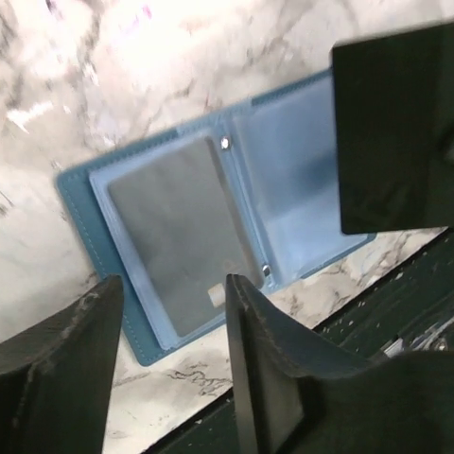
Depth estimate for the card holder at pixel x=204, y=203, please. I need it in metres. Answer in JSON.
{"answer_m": 0.201}
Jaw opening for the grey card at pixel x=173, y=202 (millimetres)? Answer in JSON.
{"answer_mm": 54}
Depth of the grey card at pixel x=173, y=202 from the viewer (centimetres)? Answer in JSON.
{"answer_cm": 19.2}
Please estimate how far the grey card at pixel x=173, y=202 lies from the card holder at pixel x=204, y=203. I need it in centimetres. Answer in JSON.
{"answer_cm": 1.7}
